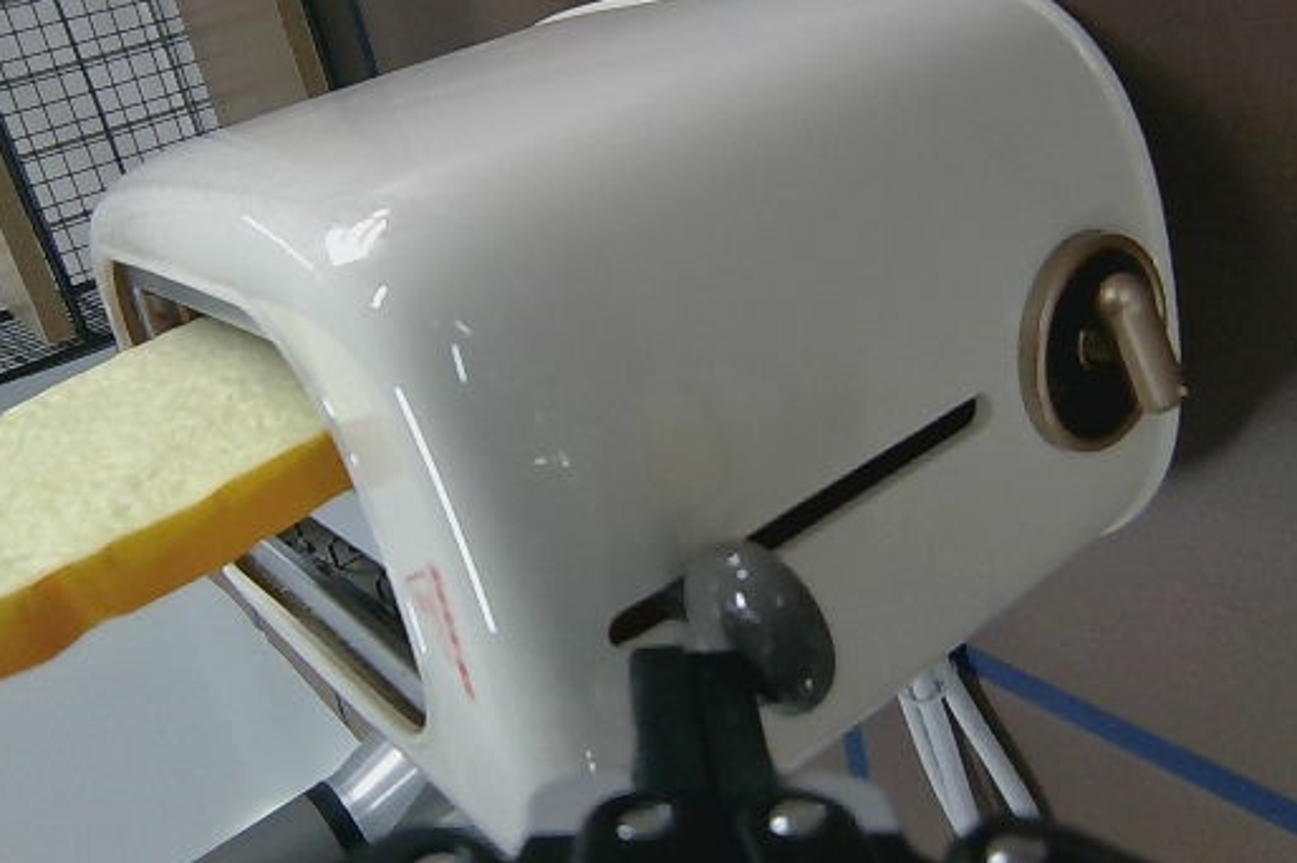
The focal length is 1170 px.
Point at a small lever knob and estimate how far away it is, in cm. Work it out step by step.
Pixel: (1126, 301)
Edges: (1113, 277), (1172, 407)
Apparent size = √((1172 - 1113)² + (407 - 277)²) = 143 px
True size ≈ 2.5 cm
Depth = focal length · true size / apparent size = 1170 · 2.5 / 143 = 20.5 cm
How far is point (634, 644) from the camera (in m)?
0.17
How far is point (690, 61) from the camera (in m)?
0.21
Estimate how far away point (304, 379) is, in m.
0.19
